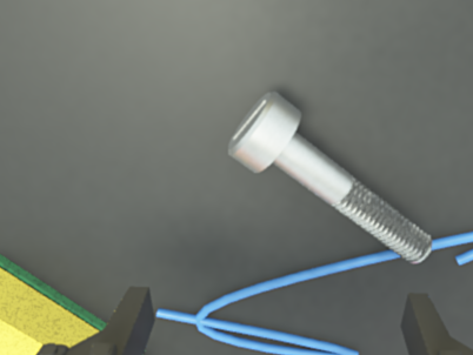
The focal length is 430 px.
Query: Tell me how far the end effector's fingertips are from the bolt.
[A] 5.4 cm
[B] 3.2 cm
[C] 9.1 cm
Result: [A]
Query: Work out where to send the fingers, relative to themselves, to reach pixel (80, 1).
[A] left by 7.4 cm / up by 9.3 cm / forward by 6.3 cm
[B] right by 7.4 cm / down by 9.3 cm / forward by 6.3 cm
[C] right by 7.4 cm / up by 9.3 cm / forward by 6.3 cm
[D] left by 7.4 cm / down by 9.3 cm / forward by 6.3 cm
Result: [A]
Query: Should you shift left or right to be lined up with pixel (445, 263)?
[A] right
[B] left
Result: [A]
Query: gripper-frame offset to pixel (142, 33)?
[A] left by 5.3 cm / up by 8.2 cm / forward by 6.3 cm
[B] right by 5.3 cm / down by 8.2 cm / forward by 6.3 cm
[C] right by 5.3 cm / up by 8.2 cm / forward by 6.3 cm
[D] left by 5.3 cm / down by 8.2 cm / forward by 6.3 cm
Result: [A]
